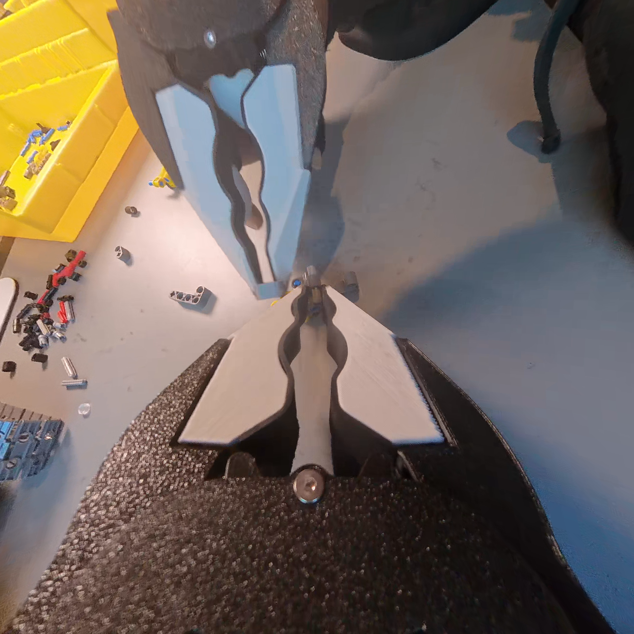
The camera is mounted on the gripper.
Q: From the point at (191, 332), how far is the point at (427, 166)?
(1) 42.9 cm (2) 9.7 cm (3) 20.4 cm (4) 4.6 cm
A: 3
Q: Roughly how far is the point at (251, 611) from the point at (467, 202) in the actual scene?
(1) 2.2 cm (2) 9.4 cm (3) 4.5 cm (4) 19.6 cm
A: 4
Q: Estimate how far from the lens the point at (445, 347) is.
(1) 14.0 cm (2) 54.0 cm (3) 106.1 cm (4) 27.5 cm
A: 1
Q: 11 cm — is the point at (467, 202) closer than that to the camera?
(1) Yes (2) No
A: 2
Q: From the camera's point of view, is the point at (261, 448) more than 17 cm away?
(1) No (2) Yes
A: 1
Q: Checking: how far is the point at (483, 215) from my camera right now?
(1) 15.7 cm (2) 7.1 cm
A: 1
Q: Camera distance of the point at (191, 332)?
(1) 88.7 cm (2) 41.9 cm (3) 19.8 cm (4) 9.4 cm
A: 3
